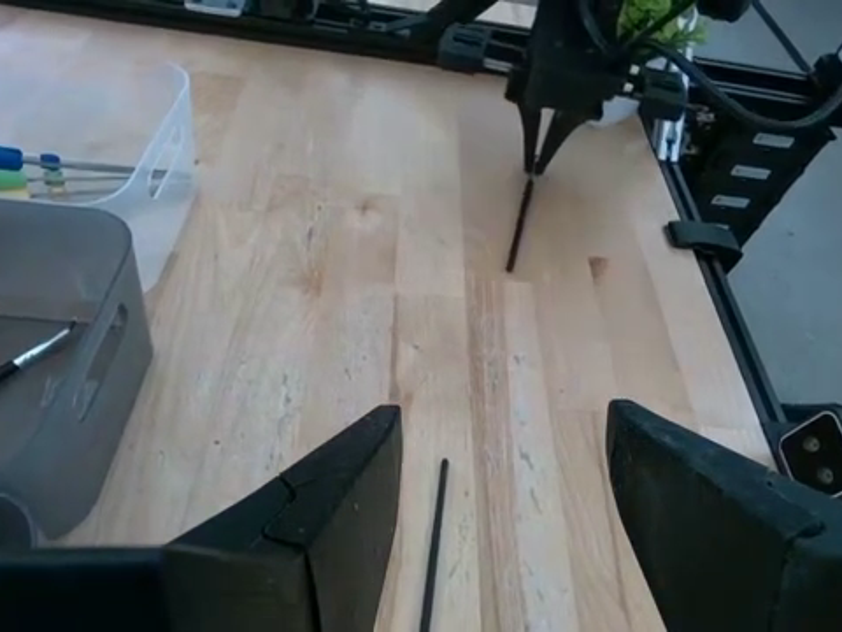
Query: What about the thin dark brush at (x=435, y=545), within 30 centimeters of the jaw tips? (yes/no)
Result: yes
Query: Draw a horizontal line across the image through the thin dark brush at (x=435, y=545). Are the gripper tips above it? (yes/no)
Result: Yes.
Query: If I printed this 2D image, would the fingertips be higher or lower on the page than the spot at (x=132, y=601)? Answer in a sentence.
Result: In the 2D image, the fingertips appear higher than the spot at (x=132, y=601).
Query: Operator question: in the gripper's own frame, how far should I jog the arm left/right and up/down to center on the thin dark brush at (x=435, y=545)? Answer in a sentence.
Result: In the end effector's frame, pointing the fingers straight at the thin dark brush at (x=435, y=545) calls for a shift of 1.7 centimeters left and 13.8 centimeters down.
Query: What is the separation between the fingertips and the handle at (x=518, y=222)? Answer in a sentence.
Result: The straight-line distance between the gripper tips and the handle at (x=518, y=222) is 33.8 centimeters.
